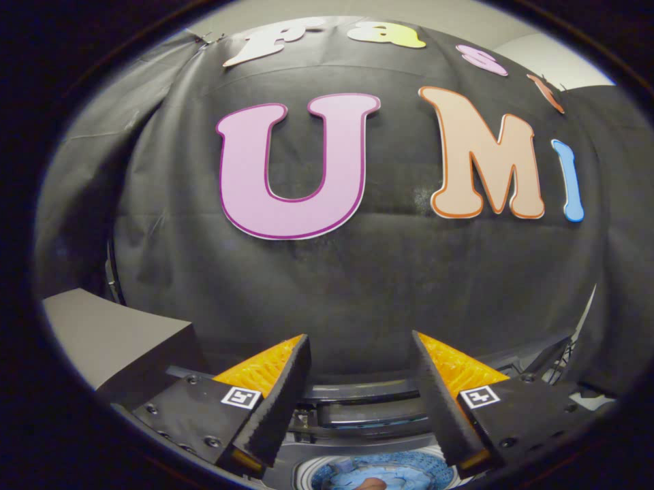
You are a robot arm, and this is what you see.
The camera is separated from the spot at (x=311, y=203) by 0.292 metres.
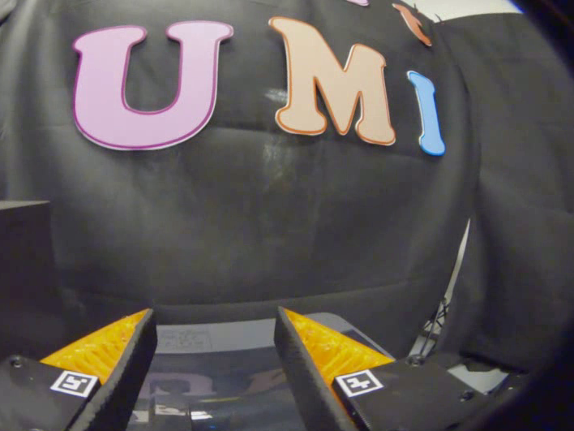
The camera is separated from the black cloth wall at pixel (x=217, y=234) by 0.413 metres.
